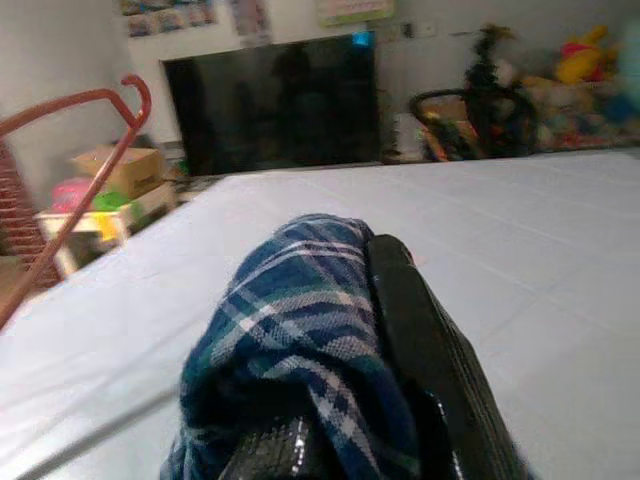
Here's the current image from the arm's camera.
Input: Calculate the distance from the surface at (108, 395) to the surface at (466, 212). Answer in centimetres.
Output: I get 47.8 centimetres.
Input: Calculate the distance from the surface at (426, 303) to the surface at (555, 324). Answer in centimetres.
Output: I get 32.5 centimetres.
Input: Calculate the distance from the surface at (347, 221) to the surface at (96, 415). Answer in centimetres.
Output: I get 29.3 centimetres.
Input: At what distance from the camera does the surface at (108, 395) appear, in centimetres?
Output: It's 31.4 centimetres away.
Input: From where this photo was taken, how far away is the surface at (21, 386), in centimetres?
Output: That's 33.4 centimetres.
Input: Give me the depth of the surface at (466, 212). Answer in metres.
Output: It's roughly 0.573 metres from the lens.
